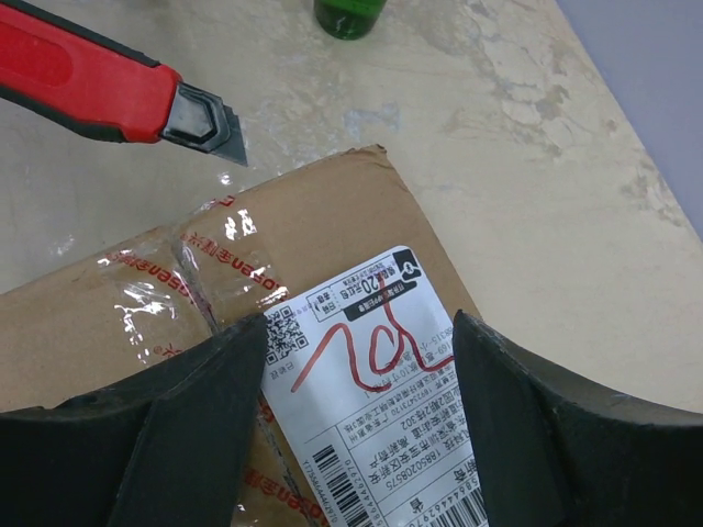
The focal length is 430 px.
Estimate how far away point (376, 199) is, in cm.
18.1
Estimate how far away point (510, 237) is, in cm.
39.6
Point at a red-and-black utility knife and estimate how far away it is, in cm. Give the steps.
Location: (96, 87)
Opposite edges: (97, 139), (136, 51)
Span in the image = sqrt((136 - 97)**2 + (139 - 51)**2) = 96 px
Physical span ~ 3.3 cm
Depth = focal length * physical span / span in the image = 430 * 3.3 / 96 = 14.8 cm
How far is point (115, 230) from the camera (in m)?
0.329
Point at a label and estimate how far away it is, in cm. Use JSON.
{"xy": [363, 387], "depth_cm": 16.2}
